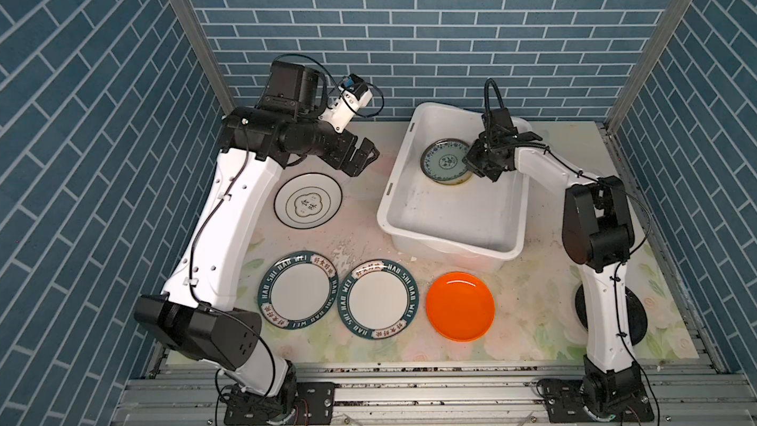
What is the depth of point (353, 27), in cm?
100.9
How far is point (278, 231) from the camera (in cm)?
99.8
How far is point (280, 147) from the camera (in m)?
0.485
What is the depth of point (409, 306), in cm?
86.0
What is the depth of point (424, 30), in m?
1.020
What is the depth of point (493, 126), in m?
0.854
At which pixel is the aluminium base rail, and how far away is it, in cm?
(383, 412), 74.2 cm
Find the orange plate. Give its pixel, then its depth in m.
(459, 305), 0.870 m
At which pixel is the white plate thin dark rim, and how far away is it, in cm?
(309, 199), 104.8 cm
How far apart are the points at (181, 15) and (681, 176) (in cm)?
129.1
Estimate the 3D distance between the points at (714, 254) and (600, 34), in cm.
58.9
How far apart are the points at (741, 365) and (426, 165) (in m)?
0.807
